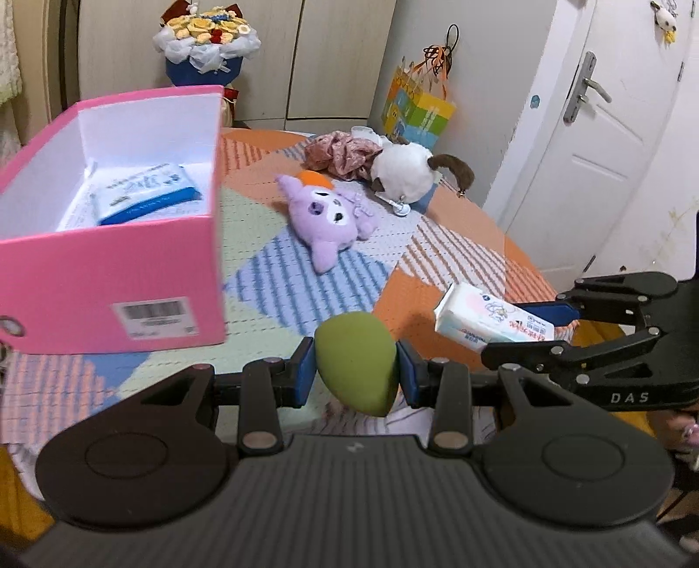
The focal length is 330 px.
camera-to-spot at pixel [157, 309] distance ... 0.17 m
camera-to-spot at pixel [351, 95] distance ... 1.08 m
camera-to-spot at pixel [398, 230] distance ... 0.37 m
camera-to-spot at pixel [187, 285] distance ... 0.16 m
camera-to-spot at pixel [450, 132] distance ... 0.84 m
